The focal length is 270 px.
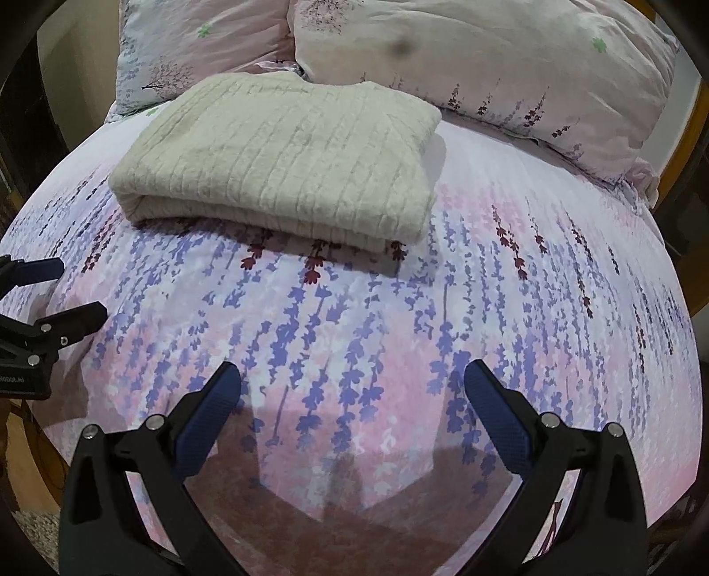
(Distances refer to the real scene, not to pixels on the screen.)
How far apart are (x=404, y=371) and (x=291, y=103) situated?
0.195 meters

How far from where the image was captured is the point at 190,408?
7.3cm

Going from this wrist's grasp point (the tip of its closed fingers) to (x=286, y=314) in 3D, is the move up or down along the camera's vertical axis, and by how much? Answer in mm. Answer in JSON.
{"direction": "up", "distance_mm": 24}

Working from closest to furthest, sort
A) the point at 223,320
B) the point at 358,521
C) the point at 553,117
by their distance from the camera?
the point at 358,521 → the point at 223,320 → the point at 553,117

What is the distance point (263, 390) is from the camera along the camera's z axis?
116mm

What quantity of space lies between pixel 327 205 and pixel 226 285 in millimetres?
72

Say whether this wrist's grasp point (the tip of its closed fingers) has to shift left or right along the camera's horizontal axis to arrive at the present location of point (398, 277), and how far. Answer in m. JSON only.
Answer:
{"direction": "right", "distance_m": 0.025}

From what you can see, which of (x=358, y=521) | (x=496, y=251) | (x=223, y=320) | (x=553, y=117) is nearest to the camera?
(x=358, y=521)

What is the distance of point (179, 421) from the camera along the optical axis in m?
0.066

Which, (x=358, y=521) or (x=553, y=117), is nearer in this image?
(x=358, y=521)

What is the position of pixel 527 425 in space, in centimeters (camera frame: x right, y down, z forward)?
(5.4, 4.2, 6.4)

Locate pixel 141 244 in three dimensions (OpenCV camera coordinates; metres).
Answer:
(-0.152, -0.033, 0.150)

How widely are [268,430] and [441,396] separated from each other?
0.083 metres

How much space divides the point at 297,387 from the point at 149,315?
98mm

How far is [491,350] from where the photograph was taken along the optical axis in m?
0.135

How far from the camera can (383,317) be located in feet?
0.462

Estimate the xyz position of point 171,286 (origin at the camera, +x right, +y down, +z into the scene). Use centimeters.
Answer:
(-10.8, -0.2, 13.6)

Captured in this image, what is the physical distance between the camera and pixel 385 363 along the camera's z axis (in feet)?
0.419

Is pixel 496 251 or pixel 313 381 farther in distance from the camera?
pixel 496 251

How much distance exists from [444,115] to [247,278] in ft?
1.059

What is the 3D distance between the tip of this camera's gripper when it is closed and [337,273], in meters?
0.053

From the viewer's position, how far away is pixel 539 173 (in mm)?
243

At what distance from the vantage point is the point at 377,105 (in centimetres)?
18.1

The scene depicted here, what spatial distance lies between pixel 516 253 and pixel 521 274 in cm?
1.9

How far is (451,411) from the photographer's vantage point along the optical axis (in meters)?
0.116

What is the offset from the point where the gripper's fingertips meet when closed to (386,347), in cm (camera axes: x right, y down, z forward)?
(1.5, -0.8, 0.3)
